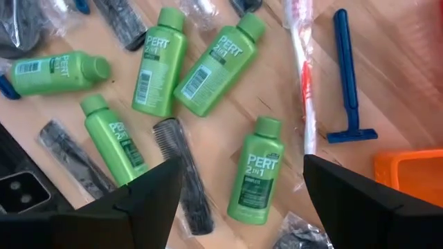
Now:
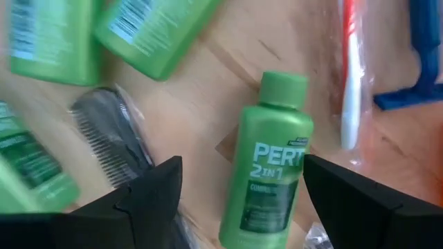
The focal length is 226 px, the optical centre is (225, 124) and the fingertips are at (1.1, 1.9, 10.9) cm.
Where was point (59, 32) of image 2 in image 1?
[158, 92]
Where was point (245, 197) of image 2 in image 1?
[242, 184]
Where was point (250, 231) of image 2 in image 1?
[244, 205]
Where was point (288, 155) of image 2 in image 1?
[266, 163]
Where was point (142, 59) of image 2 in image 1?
[194, 107]
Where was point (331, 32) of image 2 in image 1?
[300, 95]
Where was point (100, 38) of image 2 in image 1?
[175, 95]
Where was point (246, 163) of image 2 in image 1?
[244, 165]
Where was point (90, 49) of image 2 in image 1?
[169, 99]
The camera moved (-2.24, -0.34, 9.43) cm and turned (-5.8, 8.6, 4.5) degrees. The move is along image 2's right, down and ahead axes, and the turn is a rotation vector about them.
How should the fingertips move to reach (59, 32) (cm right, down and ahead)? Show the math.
In image 1: (158, 92)
Lens distortion: small
Corrected for the turn = (158, 92) rotated by (5.8, -8.6, -4.5) degrees = (114, 73)
Disparity in x = 114 - 59 = 55 px
Pixels from centre = 114 - 225 = -111 px
Depth = (focal length * move right - pixels from centre * move ahead) / disparity = (226 * (-2.24) - (-111) * 9.43) / 55 = (-506.24 - (-1046.73)) / 55 = 540.49 / 55 = 9.8 cm
Right of the camera ~ -7.3 cm
Down from the camera ~ -4.1 cm
From the fingertips = (right, down, depth) - fingertips = (-7.3, -4.1, 9.8) - (1.1, 1.9, 10.9) = (-8.4, -6.0, -1.1) cm
Between the fingers? no
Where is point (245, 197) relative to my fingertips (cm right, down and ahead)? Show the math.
In image 1: (242, 184)
Lens distortion: small
Corrected for the turn = (242, 184) rotated by (5.8, -8.6, -4.5) degrees = (212, 160)
Disparity in y = 160 - 197 = -37 px
Pixels from centre = 160 - 124 = 36 px
Depth = (focal length * move down - pixels from centre * move ahead) / disparity = (226 * (-0.34) - 36 * 9.43) / (-37) = (-76.84 - 339.48) / (-37) = -416.32 / (-37) = 11.3 cm
Right of the camera = (x - centre x) * depth / focal length = (245 - 225) * 11.3 / 226 = 1.0 cm
Down from the camera = (y - centre y) * depth / focal length = (197 - 124) * 11.3 / 226 = 3.7 cm
From the fingertips = (right, down, depth) - fingertips = (1.0, 3.7, 11.3) - (1.1, 1.9, 10.9) = (-0.1, 1.8, 0.4) cm
Between the fingers? maybe
